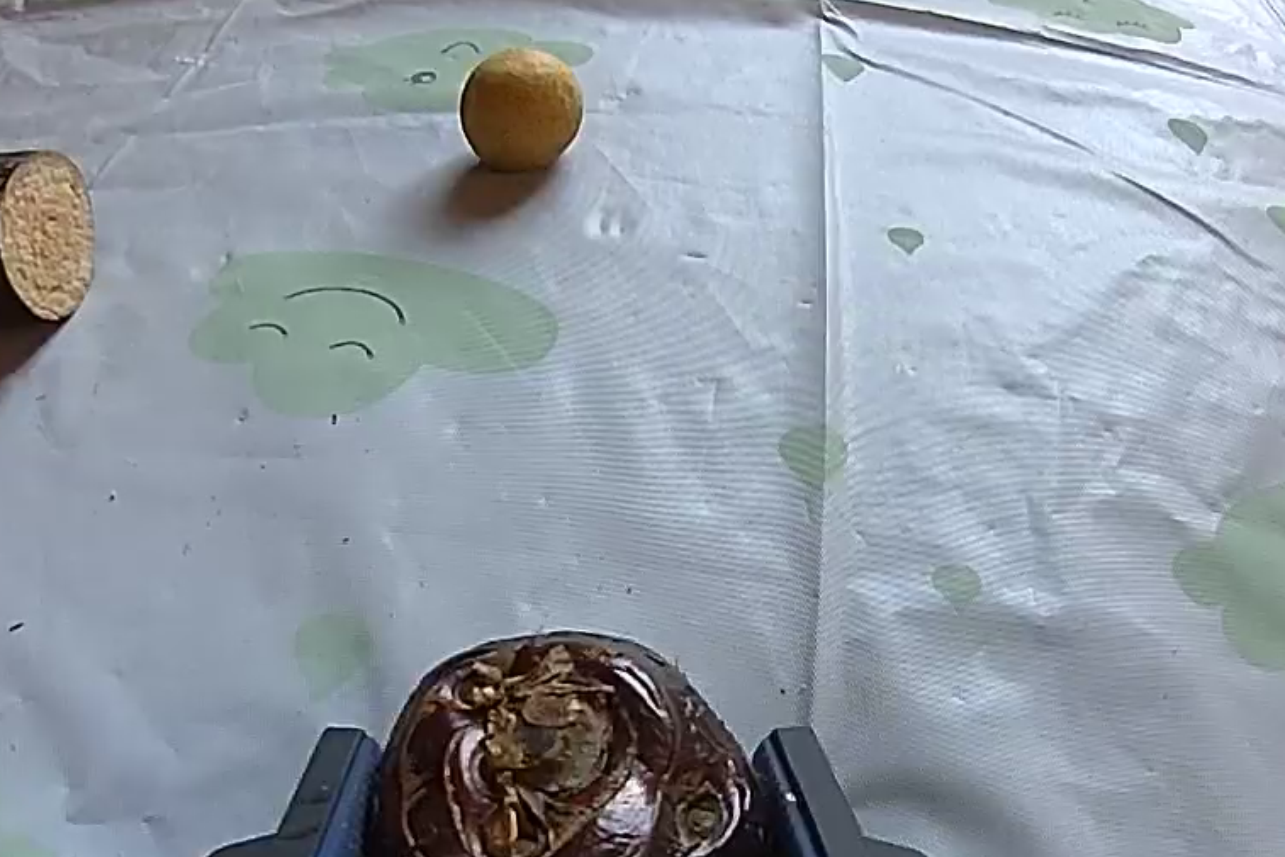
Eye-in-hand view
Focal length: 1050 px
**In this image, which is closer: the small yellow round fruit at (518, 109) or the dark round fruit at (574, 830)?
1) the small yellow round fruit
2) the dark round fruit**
2)

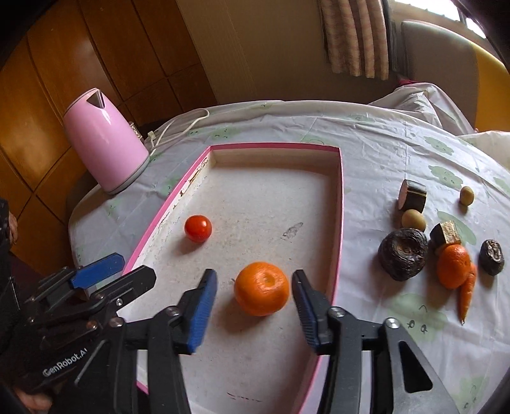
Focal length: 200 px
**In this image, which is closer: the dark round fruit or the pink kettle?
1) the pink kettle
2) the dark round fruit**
2)

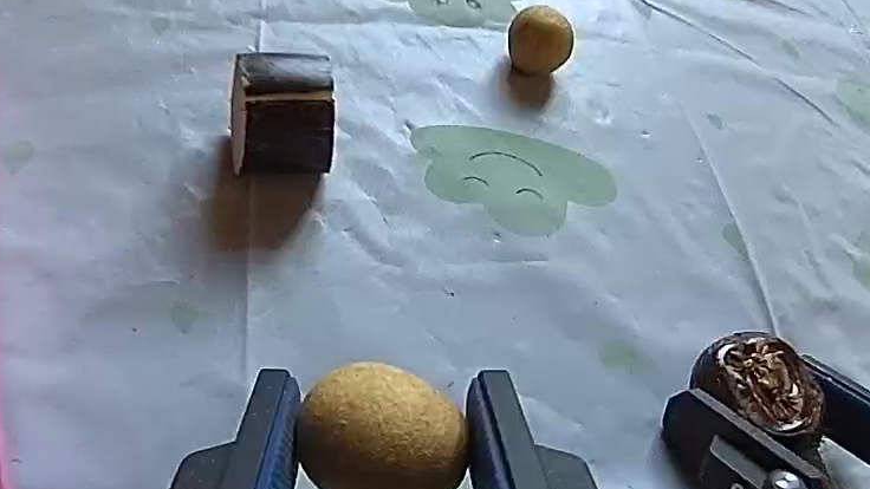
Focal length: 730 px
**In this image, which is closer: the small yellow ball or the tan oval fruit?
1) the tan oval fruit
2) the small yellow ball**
1)

